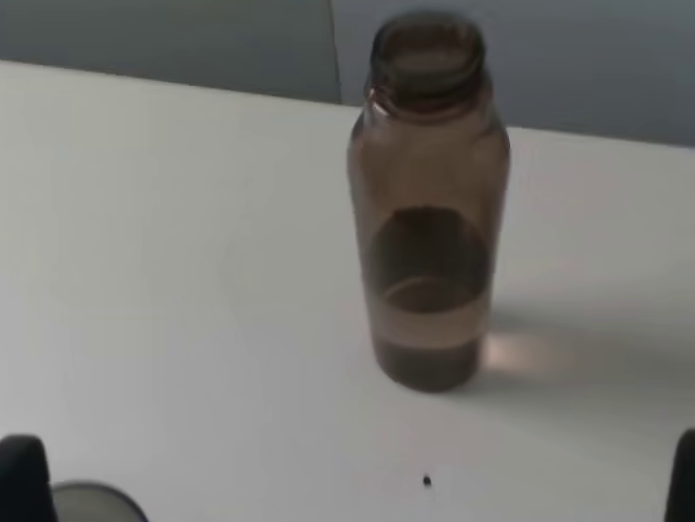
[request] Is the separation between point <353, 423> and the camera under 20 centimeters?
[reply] no
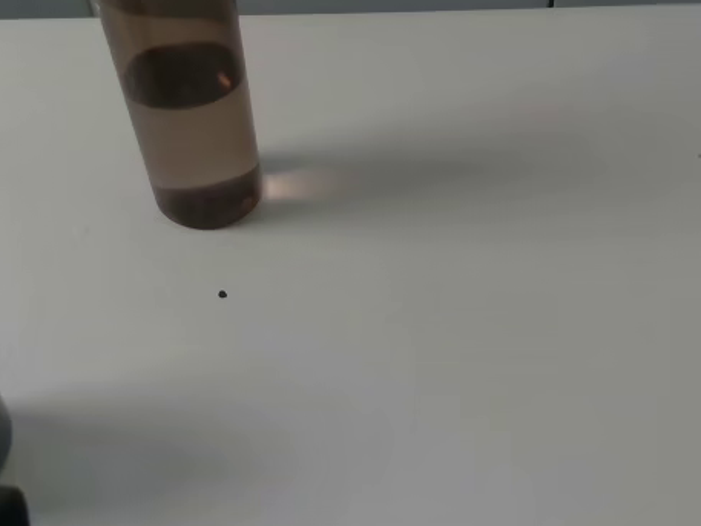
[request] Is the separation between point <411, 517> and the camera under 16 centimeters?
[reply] no
